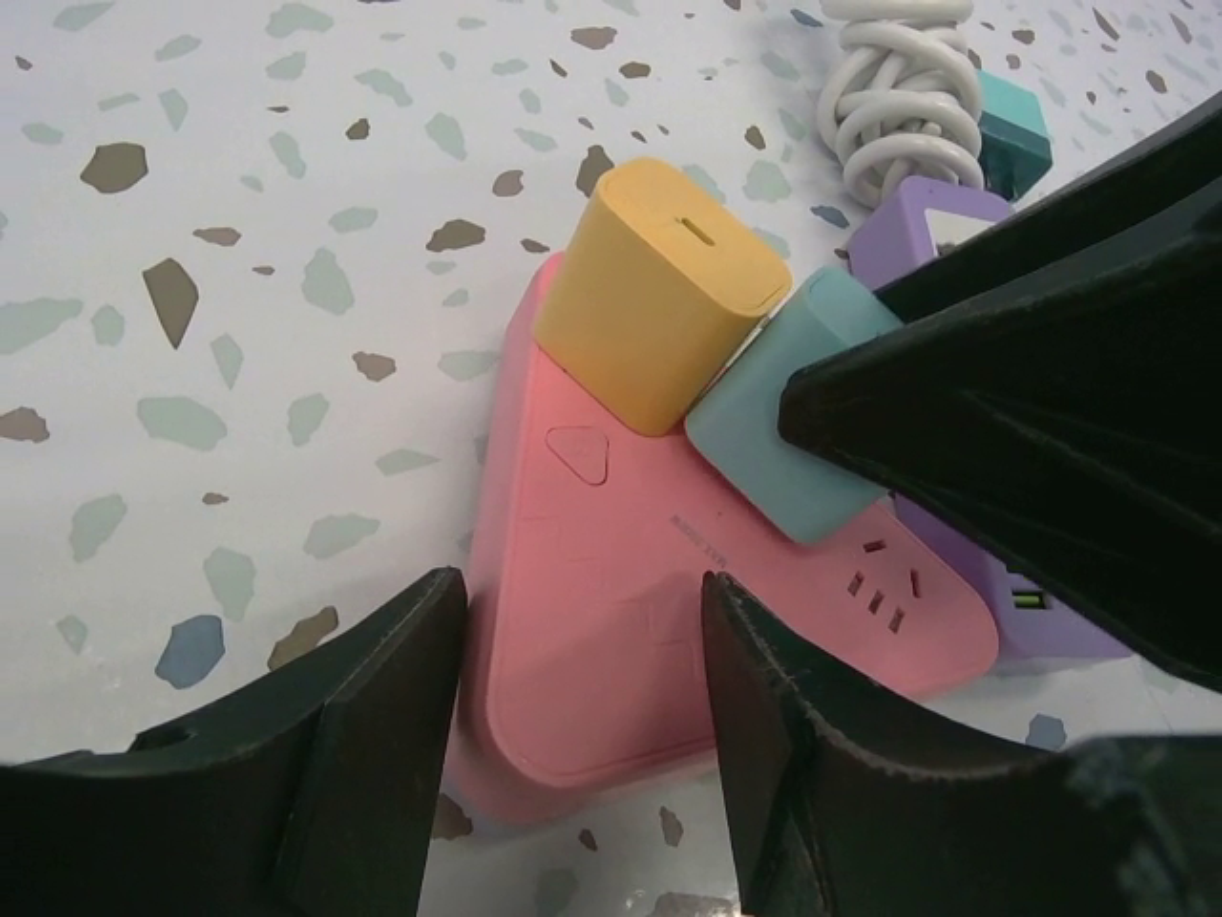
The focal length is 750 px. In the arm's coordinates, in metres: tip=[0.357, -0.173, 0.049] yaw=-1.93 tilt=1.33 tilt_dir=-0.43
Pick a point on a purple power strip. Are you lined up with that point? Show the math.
Purple power strip: pixel (930, 214)
Going straight down, the gripper lands at: (582, 587)
Gap right in the image ≈ 0.115 m
Gap up in the image ≈ 0.136 m
Image right, in the arm's axes = (cos(yaw), sin(yaw)) = (cos(-1.93), sin(-1.93)) = (-0.352, -0.936)
Image up, in the arm's axes = (-sin(yaw), cos(yaw)) = (0.936, -0.352)
Move = gap right · image right + gap up · image up = 0.115 · (-0.352, -0.936) + 0.136 · (0.936, -0.352) = (0.087, -0.156) m
Target = tip + move = (0.357, -0.173) + (0.087, -0.156) = (0.444, -0.329) m
Distance to move = √(0.087² + (-0.156)²) = 0.179 m
Lined up (within 0.02 m)? 0.179 ≥ 0.02, so no
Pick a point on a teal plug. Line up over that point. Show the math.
Teal plug: pixel (1016, 153)
Going straight down, the gripper lands at: (582, 587)
Gap right in the image ≈ 0.176 m
Gap up in the image ≈ 0.197 m
Image right, in the arm's axes = (cos(yaw), sin(yaw)) = (cos(-1.93), sin(-1.93)) = (-0.352, -0.936)
Image up, in the arm's axes = (-sin(yaw), cos(yaw)) = (0.936, -0.352)
Move = gap right · image right + gap up · image up = 0.176 · (-0.352, -0.936) + 0.197 · (0.936, -0.352) = (0.122, -0.234) m
Target = tip + move = (0.357, -0.173) + (0.122, -0.234) = (0.479, -0.407) m
Distance to move = √(0.122² + (-0.234)²) = 0.264 m
Already lined up (within 0.02 m)? 0.264 ≥ 0.02, so no
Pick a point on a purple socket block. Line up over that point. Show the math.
Purple socket block: pixel (892, 243)
Going straight down, the gripper lands at: (582, 587)
Gap right in the image ≈ 0.104 m
Gap up in the image ≈ 0.129 m
Image right, in the arm's axes = (cos(yaw), sin(yaw)) = (cos(-1.93), sin(-1.93)) = (-0.352, -0.936)
Image up, in the arm's axes = (-sin(yaw), cos(yaw)) = (0.936, -0.352)
Move = gap right · image right + gap up · image up = 0.104 · (-0.352, -0.936) + 0.129 · (0.936, -0.352) = (0.084, -0.143) m
Target = tip + move = (0.357, -0.173) + (0.084, -0.143) = (0.441, -0.316) m
Distance to move = √(0.084² + (-0.143)²) = 0.166 m
Already lined up (within 0.02 m)? 0.166 ≥ 0.02, so no
